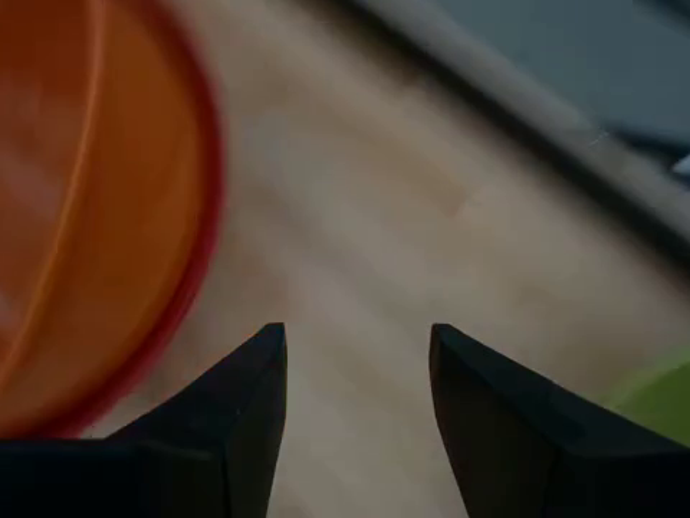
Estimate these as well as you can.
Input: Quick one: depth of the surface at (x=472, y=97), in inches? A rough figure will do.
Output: 12 in
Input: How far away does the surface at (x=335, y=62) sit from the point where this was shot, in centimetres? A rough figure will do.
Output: 31 cm
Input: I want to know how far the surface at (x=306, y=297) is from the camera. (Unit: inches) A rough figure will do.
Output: 11 in
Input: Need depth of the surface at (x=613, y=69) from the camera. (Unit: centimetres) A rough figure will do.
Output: 29 cm
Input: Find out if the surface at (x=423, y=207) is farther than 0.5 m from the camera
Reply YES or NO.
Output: NO
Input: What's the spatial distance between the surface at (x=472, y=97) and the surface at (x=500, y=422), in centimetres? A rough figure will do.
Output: 27 cm
